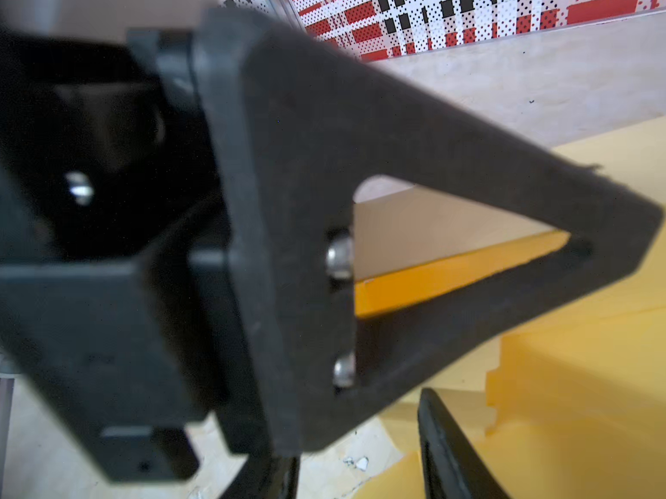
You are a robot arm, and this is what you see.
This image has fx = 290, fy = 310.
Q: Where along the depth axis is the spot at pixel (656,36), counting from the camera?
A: 0.240m
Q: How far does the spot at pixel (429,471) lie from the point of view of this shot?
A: 0.082m
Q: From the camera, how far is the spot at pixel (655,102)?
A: 0.203m
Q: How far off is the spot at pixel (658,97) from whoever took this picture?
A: 0.205m
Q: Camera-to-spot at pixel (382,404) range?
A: 0.056m
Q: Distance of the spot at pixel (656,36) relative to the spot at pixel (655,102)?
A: 0.097m
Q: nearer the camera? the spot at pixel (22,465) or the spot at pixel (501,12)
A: The spot at pixel (22,465)
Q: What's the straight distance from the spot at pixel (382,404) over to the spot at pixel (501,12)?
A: 0.539m
